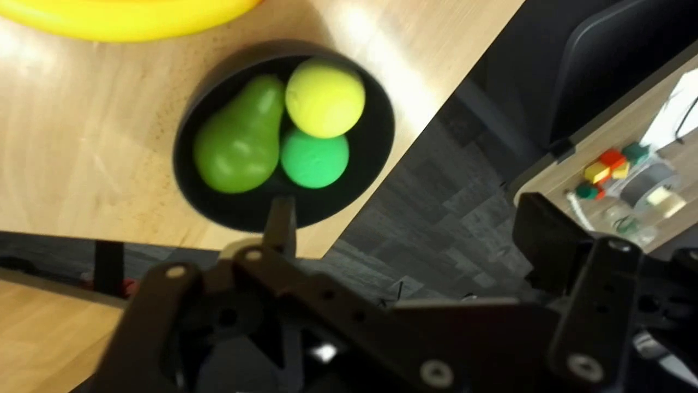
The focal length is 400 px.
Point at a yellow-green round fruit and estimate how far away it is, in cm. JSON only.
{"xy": [325, 93], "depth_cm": 28.2}
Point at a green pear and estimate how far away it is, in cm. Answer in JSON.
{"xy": [236, 140], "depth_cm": 29.8}
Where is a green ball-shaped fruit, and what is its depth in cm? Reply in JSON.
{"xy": [313, 156], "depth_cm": 32.6}
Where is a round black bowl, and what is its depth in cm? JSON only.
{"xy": [238, 210], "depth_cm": 36.2}
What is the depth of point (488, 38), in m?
0.377
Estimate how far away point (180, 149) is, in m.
0.285
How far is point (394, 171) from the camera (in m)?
1.801
